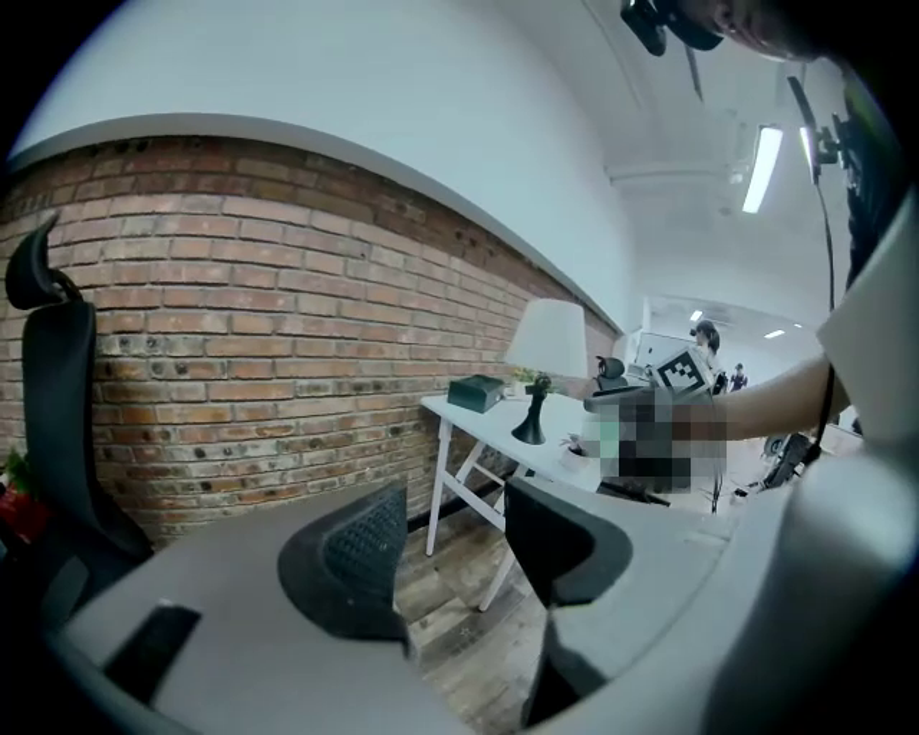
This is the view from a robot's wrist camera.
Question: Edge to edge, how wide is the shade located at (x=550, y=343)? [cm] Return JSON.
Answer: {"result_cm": 16.6}

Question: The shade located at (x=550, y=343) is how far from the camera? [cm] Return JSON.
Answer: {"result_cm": 47.0}

